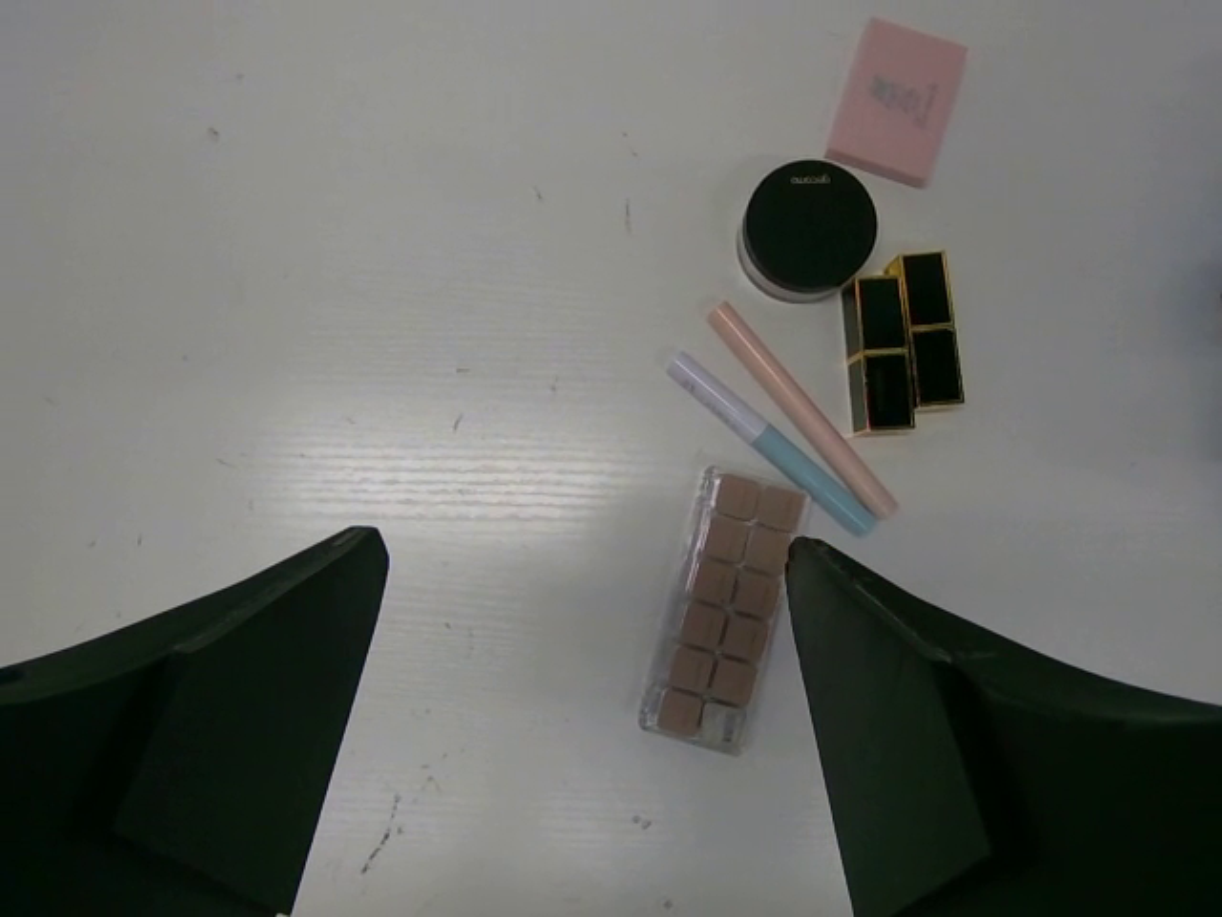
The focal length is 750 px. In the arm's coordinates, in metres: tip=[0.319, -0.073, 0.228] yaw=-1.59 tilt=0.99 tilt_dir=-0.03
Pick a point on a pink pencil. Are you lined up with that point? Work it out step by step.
Pink pencil: at (728, 323)
Where the gripper would land if lowered straight down: (591, 549)
Error right in the image: about 0.066 m
Error up in the image: about 0.109 m
Image right, in the arm's axes = (cos(yaw), sin(yaw)) = (cos(-1.59), sin(-1.59)) = (-0.019, -1.000)
Image up, in the arm's axes = (-sin(yaw), cos(yaw)) = (1.000, -0.019)
Move = error right * image right + error up * image up = 0.066 * (-0.019, -1.000) + 0.109 * (1.000, -0.019) = (0.108, -0.068) m
Target = tip + move = (0.319, -0.073) + (0.108, -0.068) = (0.427, -0.141) m
Distance to move = sqrt(0.108^2 + (-0.068)^2) = 0.128 m
Lined up (within 0.02 m)? 0.128 >= 0.02, so no
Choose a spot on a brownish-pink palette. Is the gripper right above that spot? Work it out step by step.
Brownish-pink palette: at (749, 516)
Where the gripper would land if lowered straight down: (591, 549)
Error right in the image: about 0.075 m
Error up in the image: about 0.015 m
Image right, in the arm's axes = (cos(yaw), sin(yaw)) = (cos(-1.59), sin(-1.59)) = (-0.019, -1.000)
Image up, in the arm's axes = (-sin(yaw), cos(yaw)) = (1.000, -0.019)
Move = error right * image right + error up * image up = 0.075 * (-0.019, -1.000) + 0.015 * (1.000, -0.019) = (0.014, -0.075) m
Target = tip + move = (0.319, -0.073) + (0.014, -0.075) = (0.333, -0.148) m
Distance to move = sqrt(0.014^2 + (-0.075)^2) = 0.076 m
Lined up (within 0.02 m)? 0.076 >= 0.02, so no
